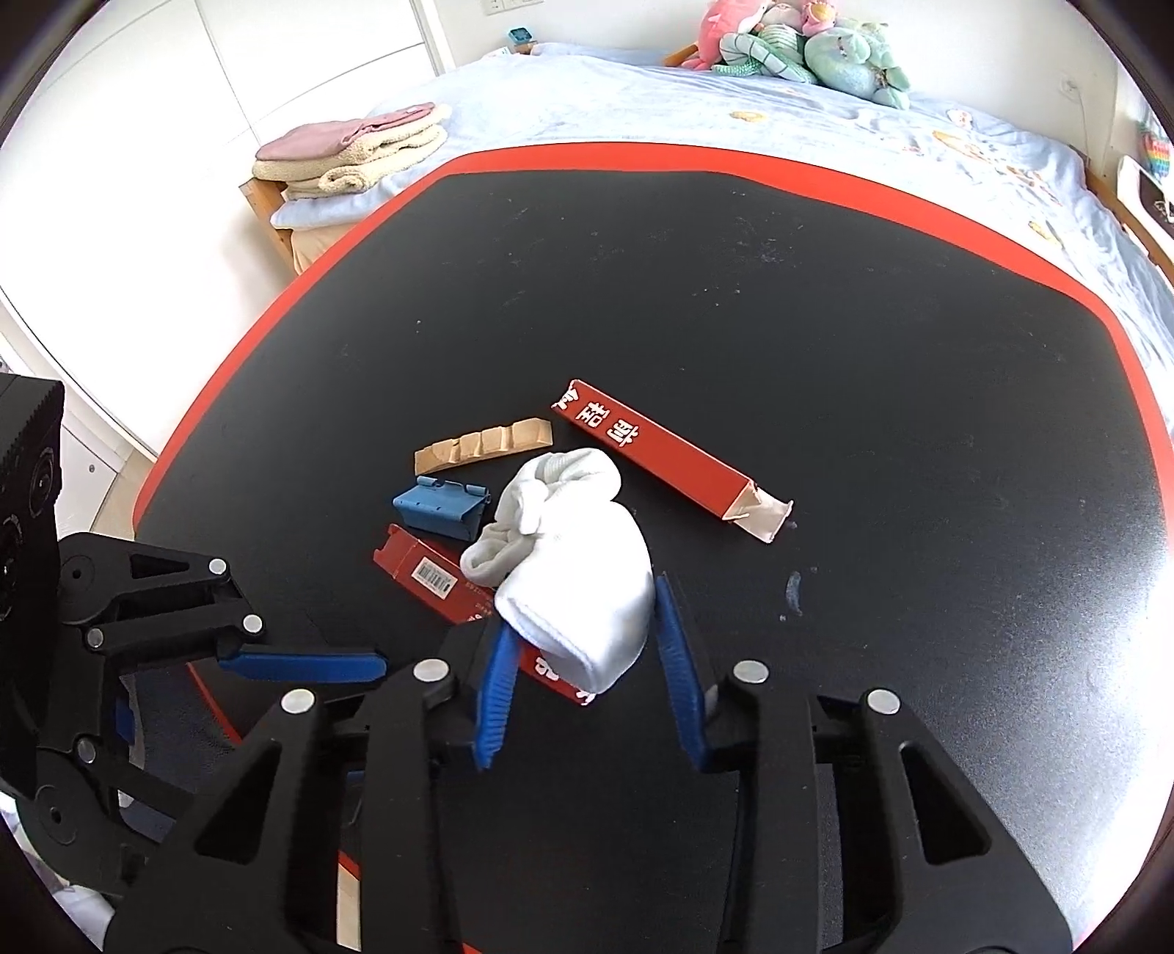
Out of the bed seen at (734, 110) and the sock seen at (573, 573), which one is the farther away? The bed lies farther out.
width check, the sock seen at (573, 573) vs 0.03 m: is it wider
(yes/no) Yes
